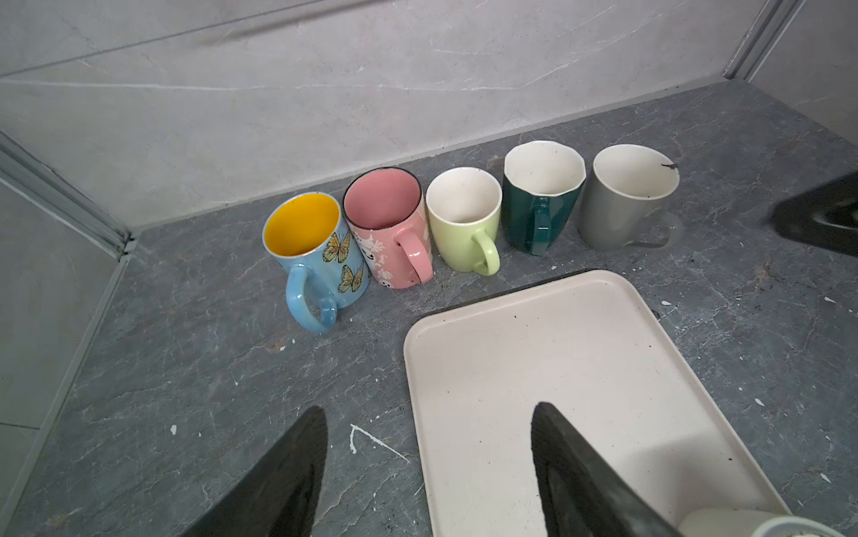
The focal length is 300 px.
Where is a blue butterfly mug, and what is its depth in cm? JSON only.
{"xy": [317, 278], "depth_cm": 31.6}
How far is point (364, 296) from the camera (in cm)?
39.1
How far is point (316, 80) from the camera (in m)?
0.455
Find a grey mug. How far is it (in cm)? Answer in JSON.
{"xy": [632, 180], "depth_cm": 33.7}
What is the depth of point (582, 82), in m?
0.538
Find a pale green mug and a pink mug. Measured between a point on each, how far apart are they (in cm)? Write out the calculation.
Pale green mug: pixel (463, 194), depth ≈ 36.3 cm
Pink mug: pixel (382, 200), depth ≈ 35.6 cm
Offset across the image ≈ 9.6 cm
Depth offset = 36.3 - 35.6 = 0.7 cm
Distance = √(offset across the image² + depth offset²) = √(9.6² + 0.7²) = 9.6 cm
